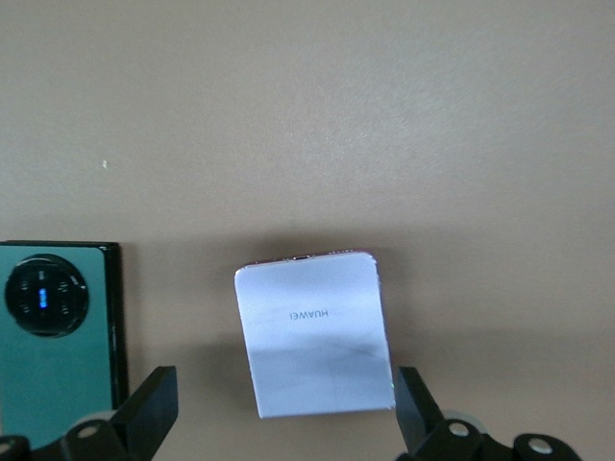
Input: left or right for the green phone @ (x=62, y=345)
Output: Pretty sure it's left.
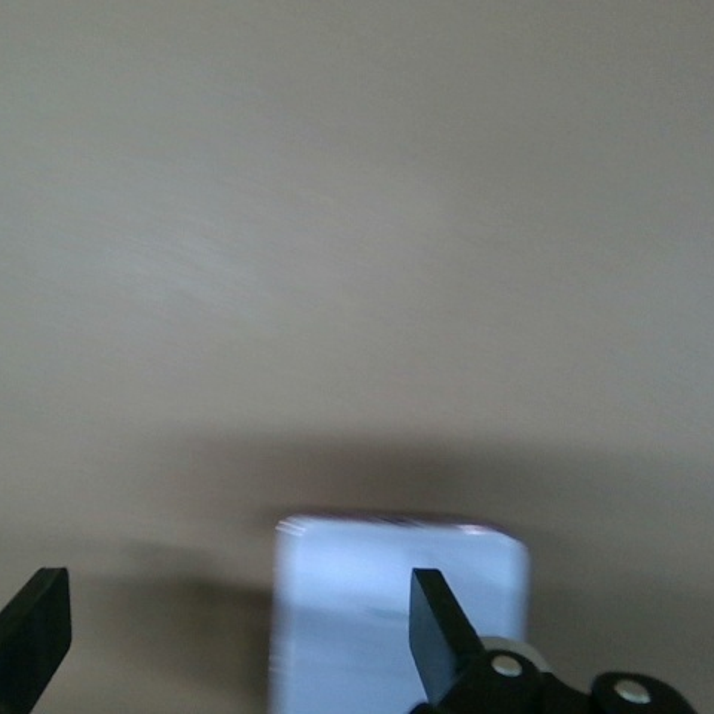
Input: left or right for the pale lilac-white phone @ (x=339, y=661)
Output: Pretty sure it's right.
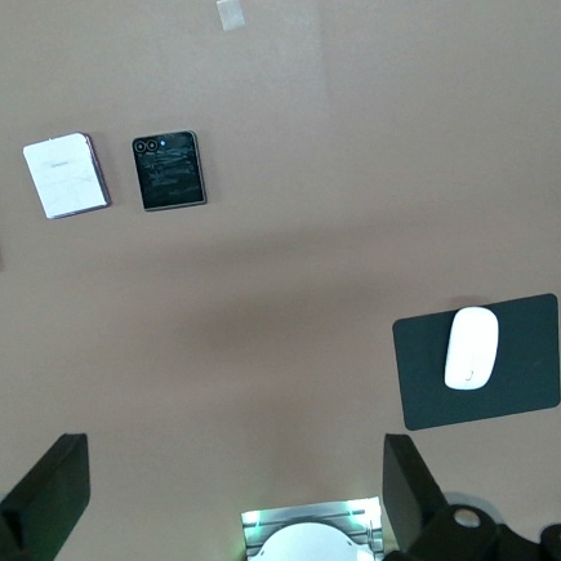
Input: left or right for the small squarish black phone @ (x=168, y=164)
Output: Pretty sure it's left.
